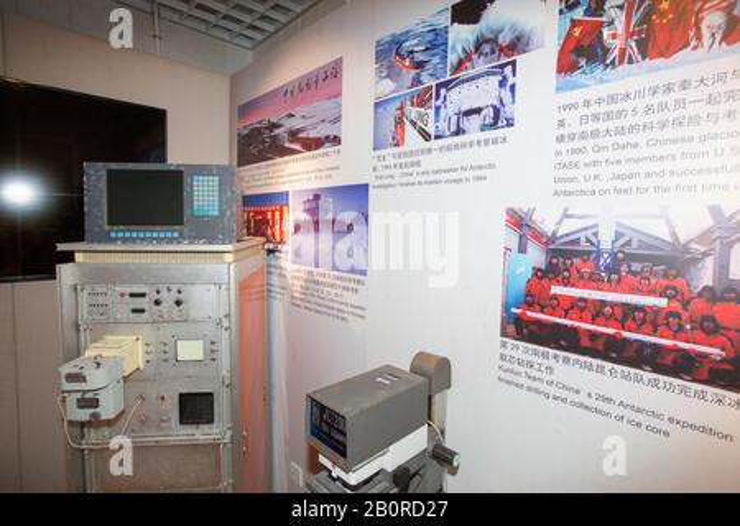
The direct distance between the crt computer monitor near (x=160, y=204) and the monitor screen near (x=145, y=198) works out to 5 cm.
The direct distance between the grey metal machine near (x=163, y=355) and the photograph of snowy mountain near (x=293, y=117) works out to 97 cm.
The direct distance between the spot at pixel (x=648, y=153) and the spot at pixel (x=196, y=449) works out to 147 cm.
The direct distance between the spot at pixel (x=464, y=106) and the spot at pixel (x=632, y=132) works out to 41 cm.
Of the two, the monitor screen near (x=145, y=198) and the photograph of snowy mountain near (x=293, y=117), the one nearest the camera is the monitor screen.
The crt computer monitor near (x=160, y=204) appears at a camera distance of 139 cm.
